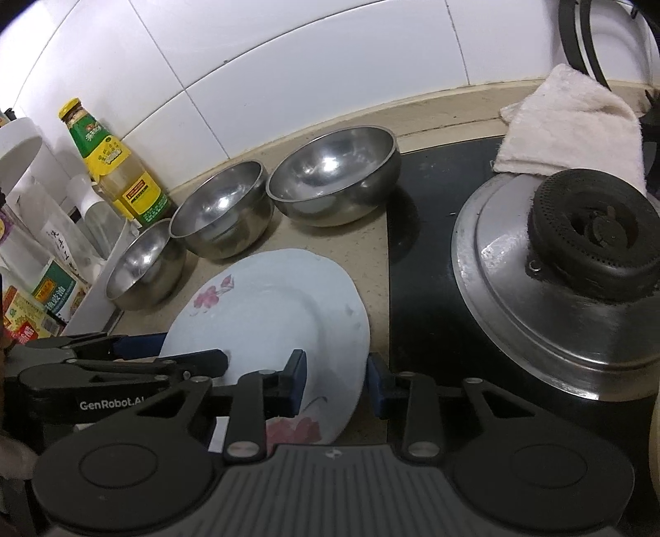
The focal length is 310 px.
1. depth of the wall tiles seen at (255, 74)
Don't use digits.
twenty-nine centimetres
2. How far away does the point at (466, 340) sit from the point where this was shot? Don't use digits.
fifteen centimetres
3. Depth-wise, which is further back, the point at (312, 158) or the point at (306, 104)?
the point at (306, 104)
4. camera to the point at (521, 198) distance pls
Don't use digits.
eighteen centimetres
